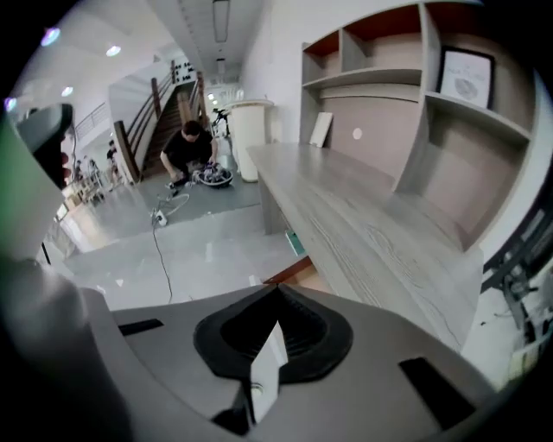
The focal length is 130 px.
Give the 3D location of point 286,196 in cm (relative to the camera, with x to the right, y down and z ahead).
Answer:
(1.7, -4.9, 27.7)

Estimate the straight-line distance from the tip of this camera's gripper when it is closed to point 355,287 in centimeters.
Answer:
10.1

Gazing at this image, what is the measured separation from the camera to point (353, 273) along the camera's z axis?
14.0 centimetres

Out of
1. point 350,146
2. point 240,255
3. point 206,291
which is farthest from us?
point 240,255

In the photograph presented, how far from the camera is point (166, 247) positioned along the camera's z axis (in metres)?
0.917

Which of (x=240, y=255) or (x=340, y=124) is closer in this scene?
(x=340, y=124)

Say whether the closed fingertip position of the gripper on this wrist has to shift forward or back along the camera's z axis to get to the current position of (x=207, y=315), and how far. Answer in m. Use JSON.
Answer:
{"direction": "back", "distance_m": 0.056}

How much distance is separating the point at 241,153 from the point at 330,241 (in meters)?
1.291

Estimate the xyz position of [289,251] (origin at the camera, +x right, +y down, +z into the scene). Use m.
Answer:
(0.086, 0.263, 1.027)

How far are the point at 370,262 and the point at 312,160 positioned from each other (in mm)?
443

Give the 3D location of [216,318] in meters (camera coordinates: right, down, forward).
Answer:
(-0.029, 0.048, 0.049)

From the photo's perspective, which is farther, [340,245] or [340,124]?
[340,124]

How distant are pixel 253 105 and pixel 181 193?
1.128 meters

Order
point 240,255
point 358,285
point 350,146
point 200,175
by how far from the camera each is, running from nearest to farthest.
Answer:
point 358,285 → point 350,146 → point 240,255 → point 200,175

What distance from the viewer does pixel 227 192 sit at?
1.174m

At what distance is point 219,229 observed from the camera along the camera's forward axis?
102.4cm

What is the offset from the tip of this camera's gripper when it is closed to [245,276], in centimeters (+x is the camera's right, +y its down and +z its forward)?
(-22.3, 35.5, 75.5)

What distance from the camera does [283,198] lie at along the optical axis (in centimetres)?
27.0

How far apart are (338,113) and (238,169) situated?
131.4 cm

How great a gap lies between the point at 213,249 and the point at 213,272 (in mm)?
215

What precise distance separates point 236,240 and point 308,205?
984 millimetres

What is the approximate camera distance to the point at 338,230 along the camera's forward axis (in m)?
0.196

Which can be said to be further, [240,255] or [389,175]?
[240,255]

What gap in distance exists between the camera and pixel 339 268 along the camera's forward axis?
147 mm

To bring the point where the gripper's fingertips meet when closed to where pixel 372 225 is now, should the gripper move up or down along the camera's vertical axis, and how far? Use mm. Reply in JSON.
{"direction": "up", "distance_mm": 41}

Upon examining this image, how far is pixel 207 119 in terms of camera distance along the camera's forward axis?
3.227 m

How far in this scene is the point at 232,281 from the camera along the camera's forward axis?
2.709 feet
